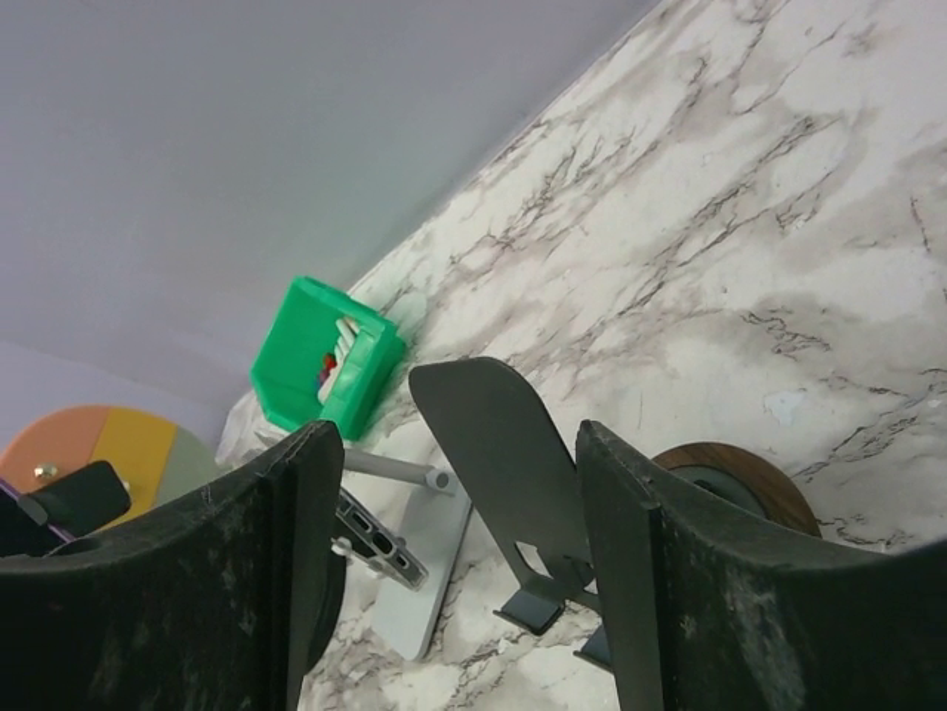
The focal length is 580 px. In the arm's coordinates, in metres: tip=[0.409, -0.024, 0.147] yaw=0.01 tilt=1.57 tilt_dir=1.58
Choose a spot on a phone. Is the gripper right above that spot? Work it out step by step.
Phone: at (24, 536)
Where the gripper would land: (528, 467)
Gap right in the picture ≈ -0.329 m
Gap up in the picture ≈ 0.063 m, ignoring height (the point only appears below the landing spot because of the viewpoint)
Picture right, in the arm's axes = (cos(yaw), sin(yaw)) = (cos(0.01), sin(0.01)) = (1.000, 0.010)
Picture up, in the arm's axes = (-sin(yaw), cos(yaw)) = (-0.010, 1.000)
Move = gap right × picture right + gap up × picture up = -0.329 × (1.000, 0.010) + 0.063 × (-0.010, 1.000) = (-0.330, 0.060) m
New position = tip + move = (0.409, -0.024) + (-0.330, 0.060) = (0.079, 0.036) m
Distance to move = √((-0.330)² + 0.060²) = 0.335 m
Lined up (within 0.02 m)? 0.335 ≥ 0.02, so no
